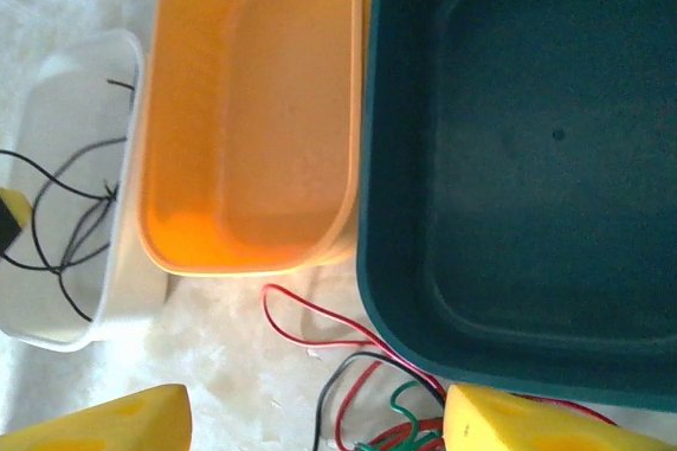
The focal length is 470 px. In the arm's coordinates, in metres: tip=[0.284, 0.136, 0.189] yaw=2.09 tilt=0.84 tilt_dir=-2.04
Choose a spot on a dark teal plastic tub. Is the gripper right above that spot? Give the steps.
Dark teal plastic tub: pixel (526, 212)
Going straight down, the gripper lands at: (467, 369)
Offset right in the image ≈ 0.023 m
Offset up in the image ≈ 0.077 m
Image right, in the arm's axes = (cos(yaw), sin(yaw)) = (cos(2.09), sin(2.09)) = (-0.496, 0.868)
Image up, in the arm's axes = (-sin(yaw), cos(yaw)) = (-0.868, -0.496)
Move = offset right × image right + offset up × image up = 0.023 × (-0.496, 0.868) + 0.077 × (-0.868, -0.496) = (-0.078, -0.018) m
Target = tip + move = (0.284, 0.136) + (-0.078, -0.018) = (0.206, 0.118) m
Distance to move = √((-0.078)² + (-0.018)²) = 0.080 m
Lined up (within 0.02 m)? 0.080 ≥ 0.02, so no
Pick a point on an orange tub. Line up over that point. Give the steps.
Orange tub: pixel (252, 109)
Going straight down, the gripper lands at: (467, 369)
Offset right in the image ≈ -0.157 m
Offset up in the image ≈ 0.181 m
Image right, in the arm's axes = (cos(yaw), sin(yaw)) = (cos(2.09), sin(2.09)) = (-0.496, 0.868)
Image up, in the arm's axes = (-sin(yaw), cos(yaw)) = (-0.868, -0.496)
Move = offset right × image right + offset up × image up = -0.157 × (-0.496, 0.868) + 0.181 × (-0.868, -0.496) = (-0.079, -0.226) m
Target = tip + move = (0.284, 0.136) + (-0.079, -0.226) = (0.205, -0.090) m
Distance to move = √((-0.079)² + (-0.226)²) = 0.239 m
Already lined up (within 0.02 m)? 0.239 ≥ 0.02, so no
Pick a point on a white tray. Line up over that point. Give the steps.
White tray: pixel (73, 109)
Going straight down, the gripper lands at: (467, 369)
Offset right in the image ≈ -0.350 m
Offset up in the image ≈ 0.222 m
Image right, in the arm's axes = (cos(yaw), sin(yaw)) = (cos(2.09), sin(2.09)) = (-0.496, 0.868)
Image up, in the arm's axes = (-sin(yaw), cos(yaw)) = (-0.868, -0.496)
Move = offset right × image right + offset up × image up = -0.350 × (-0.496, 0.868) + 0.222 × (-0.868, -0.496) = (-0.019, -0.414) m
Target = tip + move = (0.284, 0.136) + (-0.019, -0.414) = (0.265, -0.278) m
Distance to move = √((-0.019)² + (-0.414)²) = 0.414 m
Already lined up (within 0.02 m)? 0.414 ≥ 0.02, so no
